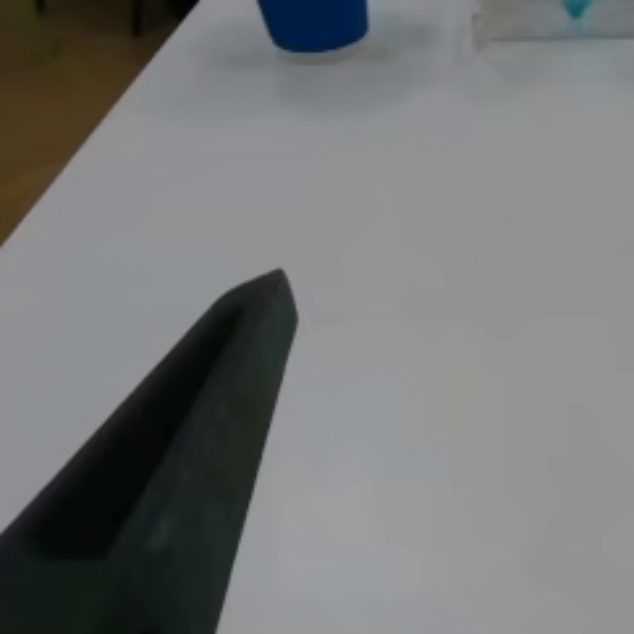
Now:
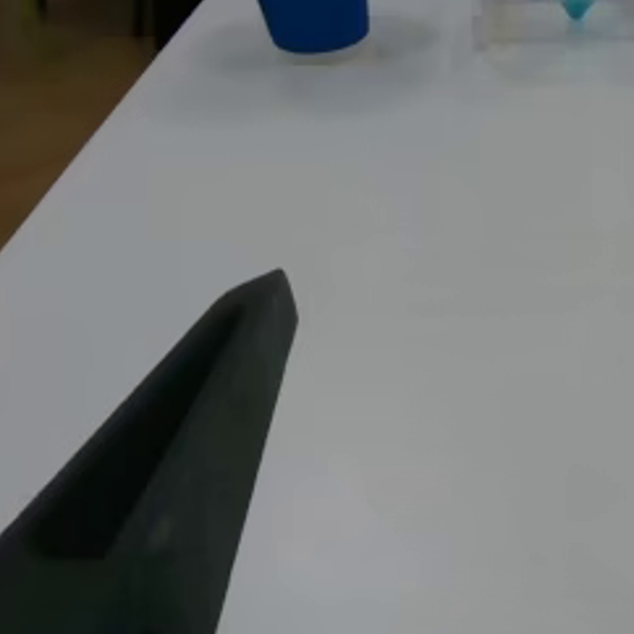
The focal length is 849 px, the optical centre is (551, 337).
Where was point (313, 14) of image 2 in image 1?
[312, 12]
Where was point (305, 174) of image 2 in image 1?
[304, 173]
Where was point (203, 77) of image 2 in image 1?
[201, 75]
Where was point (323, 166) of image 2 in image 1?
[322, 165]
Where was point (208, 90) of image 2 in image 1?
[206, 89]
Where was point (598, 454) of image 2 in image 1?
[599, 454]
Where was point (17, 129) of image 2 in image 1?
[15, 128]
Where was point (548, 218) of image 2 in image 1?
[548, 218]
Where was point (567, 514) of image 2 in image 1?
[567, 515]
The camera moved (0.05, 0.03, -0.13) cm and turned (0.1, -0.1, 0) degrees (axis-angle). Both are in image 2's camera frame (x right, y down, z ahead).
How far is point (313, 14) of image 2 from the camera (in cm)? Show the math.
Match in image 1: (312, 12)
Lens distortion: small
Corrected for the turn = (312, 12) rotated by (-0.1, 0.1, 0) degrees = (314, 14)
Shift in x = 314 - 313 = 1 px, too small to triangulate
Depth ~ 47.3 cm
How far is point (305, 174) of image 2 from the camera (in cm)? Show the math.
Match in image 1: (304, 173)
Lens distortion: small
Corrected for the turn = (304, 173) rotated by (-0.1, 0.1, 0) degrees = (306, 175)
Shift in x = 306 - 305 = 1 px, too small to triangulate
Depth ~ 41.1 cm
